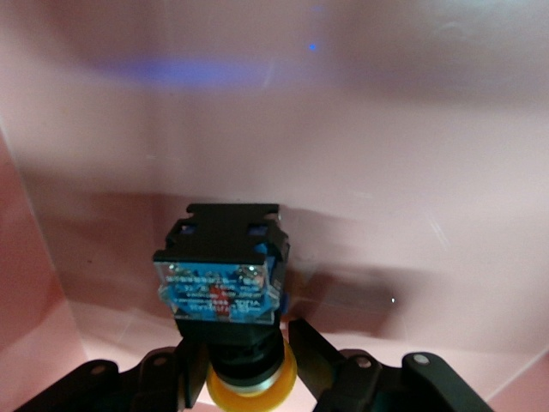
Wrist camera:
Are the camera and point column 272, row 27 separated by more than 5 centimetres? Write 1 for yes and 0 for no.

1

Are the camera and point column 262, row 25 separated by more than 15 centimetres? Write 1 for yes and 0 for no.

0

Are the camera and point column 85, row 293 separated by more than 7 centimetres? Write 1 for yes and 0 for no.

1

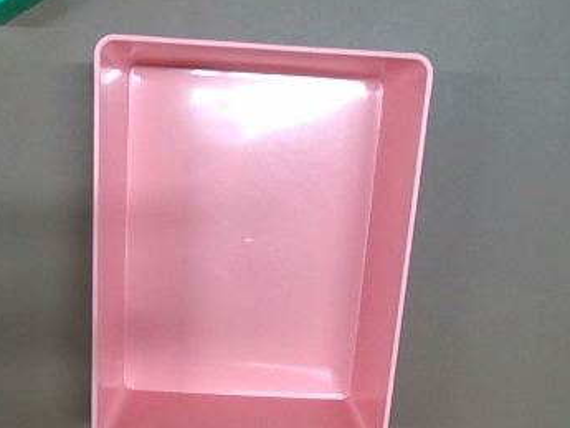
Are the camera and point column 205, row 45 separated by more than 100 centimetres? Write 1 for yes and 0 for no.

0

Are the camera and point column 281, row 27 separated by more than 30 centimetres? Write 1 for yes and 0 for no.

1

Are the camera and point column 332, row 309 separated by more than 99 centimetres? Write 1 for yes and 0 for no.

0

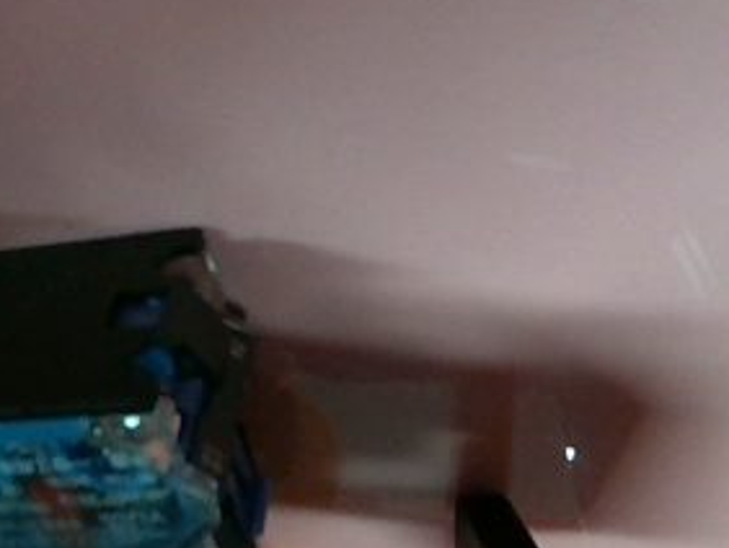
Are the camera and point column 311, row 311 separated by more than 9.1 centimetres? Write 1 for yes and 0 for no.

1

Are the camera and point column 373, row 376 separated by more than 30 centimetres? Write 1 for yes and 0 for no.

0

Are the camera and point column 179, row 489 separated by more than 20 centimetres? Write 1 for yes and 0 for no.

0

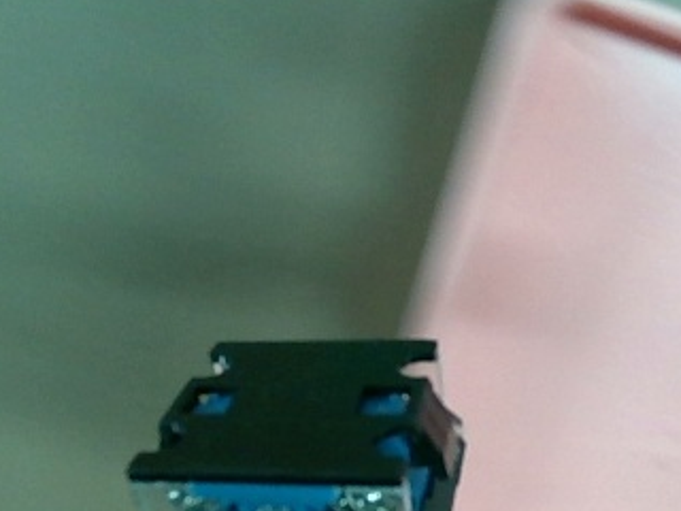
Are the camera and point column 109, row 99 separated by more than 50 centimetres? Write 1 for yes and 0 for no.

0

Are the camera and point column 509, row 73 separated by more than 10 centimetres? Write 1 for yes and 0 for no.

1

Are the camera and point column 513, row 309 separated by more than 19 centimetres? Write 1 for yes and 0 for no.

1

